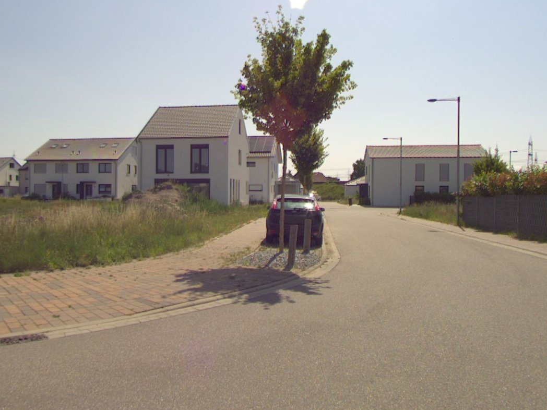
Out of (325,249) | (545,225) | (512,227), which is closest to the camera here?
(325,249)

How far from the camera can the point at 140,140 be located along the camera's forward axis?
4348 cm

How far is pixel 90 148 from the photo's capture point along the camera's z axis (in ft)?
237

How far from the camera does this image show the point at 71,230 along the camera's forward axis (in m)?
11.5

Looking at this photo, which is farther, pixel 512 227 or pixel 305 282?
pixel 512 227

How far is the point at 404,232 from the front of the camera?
68.2ft

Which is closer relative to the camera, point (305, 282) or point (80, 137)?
point (305, 282)

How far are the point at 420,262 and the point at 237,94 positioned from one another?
588cm

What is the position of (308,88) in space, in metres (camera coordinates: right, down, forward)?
(0.73, -2.45, 11.47)

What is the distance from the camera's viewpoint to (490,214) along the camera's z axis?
80.7 ft

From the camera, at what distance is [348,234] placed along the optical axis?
65.6 ft

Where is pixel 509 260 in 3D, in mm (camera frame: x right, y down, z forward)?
(5187, 1177, 12401)

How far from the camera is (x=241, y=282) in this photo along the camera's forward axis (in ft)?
29.4

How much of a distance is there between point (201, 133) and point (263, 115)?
31.3 metres

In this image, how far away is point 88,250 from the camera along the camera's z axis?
415 inches

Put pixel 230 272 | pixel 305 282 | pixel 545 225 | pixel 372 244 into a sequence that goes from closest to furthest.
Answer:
pixel 305 282 → pixel 230 272 → pixel 372 244 → pixel 545 225

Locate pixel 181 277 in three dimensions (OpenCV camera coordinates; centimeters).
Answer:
(-167, 127, 926)

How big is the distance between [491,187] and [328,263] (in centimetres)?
1458

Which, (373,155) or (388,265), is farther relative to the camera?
(373,155)

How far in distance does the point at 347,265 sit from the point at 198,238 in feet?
17.3

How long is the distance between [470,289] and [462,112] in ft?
70.6

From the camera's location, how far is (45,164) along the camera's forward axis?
231 feet

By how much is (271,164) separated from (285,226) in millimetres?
55335
